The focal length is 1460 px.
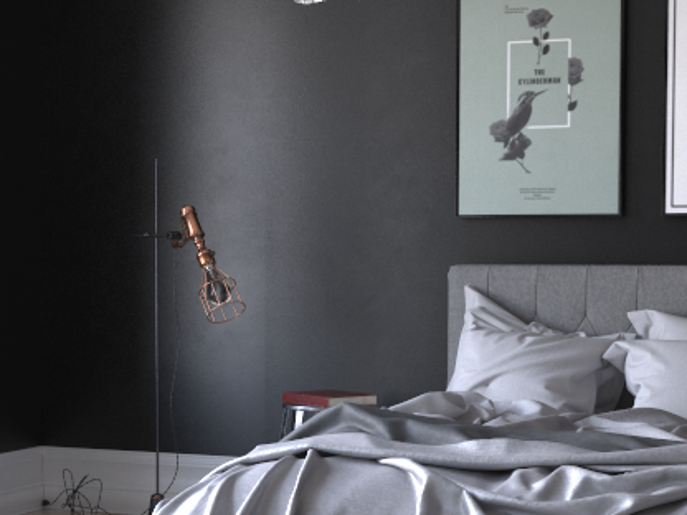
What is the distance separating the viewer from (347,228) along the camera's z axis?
7147 millimetres

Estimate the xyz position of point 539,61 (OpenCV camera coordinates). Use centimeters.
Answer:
(90, -89, 673)

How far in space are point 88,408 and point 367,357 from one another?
63.1 inches

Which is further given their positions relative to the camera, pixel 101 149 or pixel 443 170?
pixel 101 149

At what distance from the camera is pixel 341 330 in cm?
715

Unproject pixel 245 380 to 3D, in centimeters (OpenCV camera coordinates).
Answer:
(-49, 62, 735)

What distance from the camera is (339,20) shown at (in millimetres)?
7175

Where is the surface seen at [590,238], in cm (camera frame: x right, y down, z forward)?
(113, -9, 668)

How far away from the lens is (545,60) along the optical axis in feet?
22.1

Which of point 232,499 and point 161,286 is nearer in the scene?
point 232,499

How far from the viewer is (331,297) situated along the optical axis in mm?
7177

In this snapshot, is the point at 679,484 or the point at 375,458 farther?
the point at 375,458

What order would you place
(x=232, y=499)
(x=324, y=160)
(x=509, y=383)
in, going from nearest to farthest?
1. (x=232, y=499)
2. (x=509, y=383)
3. (x=324, y=160)

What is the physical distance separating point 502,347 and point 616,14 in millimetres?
1632

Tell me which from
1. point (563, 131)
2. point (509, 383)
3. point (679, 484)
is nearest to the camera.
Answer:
point (679, 484)

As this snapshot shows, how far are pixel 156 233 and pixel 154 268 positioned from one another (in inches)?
26.8

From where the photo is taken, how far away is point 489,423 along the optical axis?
17.1ft

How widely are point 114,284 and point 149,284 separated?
0.20 metres

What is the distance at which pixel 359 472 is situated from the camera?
4424mm

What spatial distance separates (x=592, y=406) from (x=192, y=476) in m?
2.32

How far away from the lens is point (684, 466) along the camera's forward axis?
3.99 meters

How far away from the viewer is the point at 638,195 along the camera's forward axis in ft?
21.6

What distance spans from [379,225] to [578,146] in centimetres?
105
